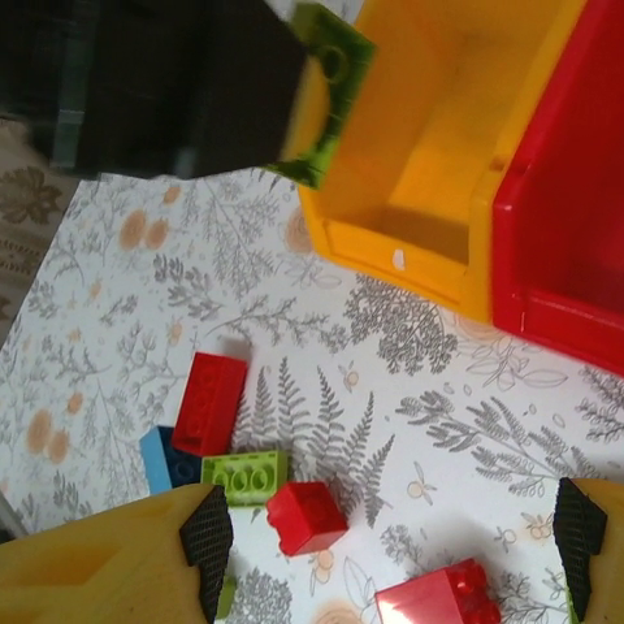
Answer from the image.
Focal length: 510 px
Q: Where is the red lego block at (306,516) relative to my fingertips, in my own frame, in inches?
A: left by 1.6 inches / down by 5.1 inches / forward by 4.7 inches
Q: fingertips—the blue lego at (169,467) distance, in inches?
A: 10.7 inches
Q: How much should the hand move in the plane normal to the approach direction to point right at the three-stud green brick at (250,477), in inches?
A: left by 3.2 inches / down by 5.9 inches
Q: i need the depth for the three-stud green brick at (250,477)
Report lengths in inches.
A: 12.1 inches
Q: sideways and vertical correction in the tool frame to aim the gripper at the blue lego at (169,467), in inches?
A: left by 5.4 inches / down by 6.0 inches
